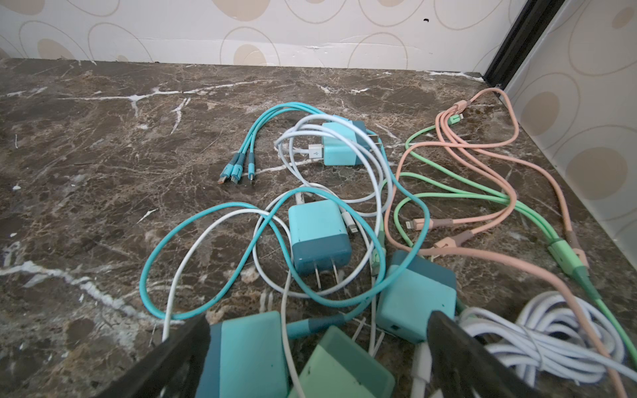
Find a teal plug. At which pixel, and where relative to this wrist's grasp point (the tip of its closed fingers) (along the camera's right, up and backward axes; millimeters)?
[251,354], offset (-36, -28, -24)

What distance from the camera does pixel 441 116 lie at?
26.0 centimetres

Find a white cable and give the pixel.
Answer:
[348,200]

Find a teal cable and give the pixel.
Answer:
[143,276]

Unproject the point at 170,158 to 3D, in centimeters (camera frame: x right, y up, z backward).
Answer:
(-15.6, 3.9, -23.5)

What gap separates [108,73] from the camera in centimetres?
33.1

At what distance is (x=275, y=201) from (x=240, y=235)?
0.04m

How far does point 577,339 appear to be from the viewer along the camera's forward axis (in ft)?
0.47

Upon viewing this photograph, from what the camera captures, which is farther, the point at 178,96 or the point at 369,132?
the point at 178,96

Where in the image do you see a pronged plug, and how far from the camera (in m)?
[319,237], 0.156 m

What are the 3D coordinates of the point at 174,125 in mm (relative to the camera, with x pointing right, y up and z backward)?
(-171, 81, -266)

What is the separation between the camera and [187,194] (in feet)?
0.68

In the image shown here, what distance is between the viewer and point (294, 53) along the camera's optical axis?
38.2 cm

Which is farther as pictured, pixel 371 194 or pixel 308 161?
pixel 308 161

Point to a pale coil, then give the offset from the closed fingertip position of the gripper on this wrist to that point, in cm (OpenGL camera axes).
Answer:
(550, 334), offset (15.2, -3.3, -5.0)

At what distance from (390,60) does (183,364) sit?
1.478ft

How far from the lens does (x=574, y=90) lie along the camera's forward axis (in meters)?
0.28

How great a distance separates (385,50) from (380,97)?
0.12 metres

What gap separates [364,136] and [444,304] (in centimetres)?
13.7

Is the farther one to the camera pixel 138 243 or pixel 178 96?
pixel 178 96

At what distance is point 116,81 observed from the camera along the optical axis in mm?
318

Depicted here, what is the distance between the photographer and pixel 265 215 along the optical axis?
18.9 cm

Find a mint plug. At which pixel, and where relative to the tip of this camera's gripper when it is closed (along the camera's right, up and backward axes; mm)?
(341, 365), offset (12, -32, -22)
